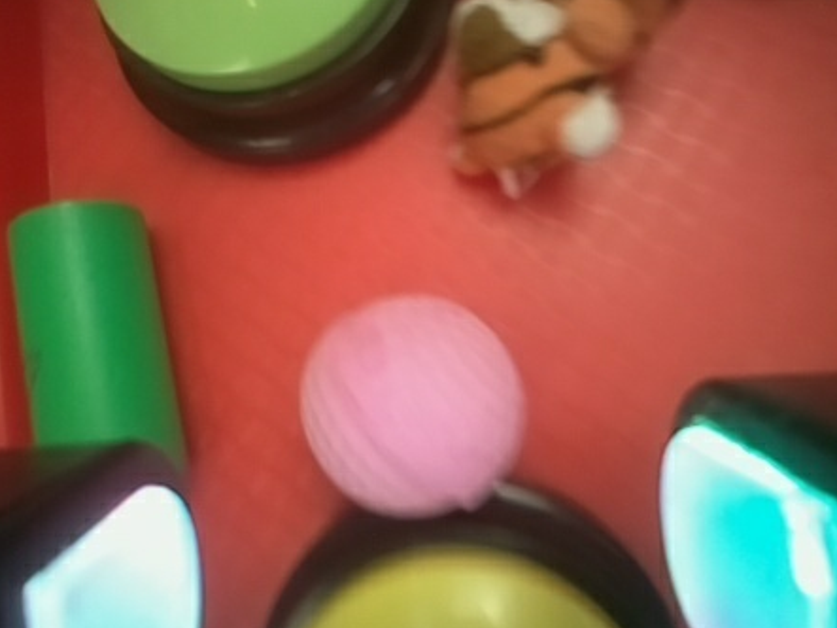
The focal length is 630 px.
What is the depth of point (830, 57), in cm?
14.6
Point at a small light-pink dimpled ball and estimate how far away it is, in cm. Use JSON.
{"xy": [410, 403], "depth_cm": 10.7}
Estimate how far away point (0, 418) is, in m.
0.135
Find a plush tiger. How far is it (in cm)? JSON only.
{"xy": [550, 40], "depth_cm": 11.9}
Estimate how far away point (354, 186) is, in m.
0.154
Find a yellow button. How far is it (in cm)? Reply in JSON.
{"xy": [463, 627], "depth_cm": 10.0}
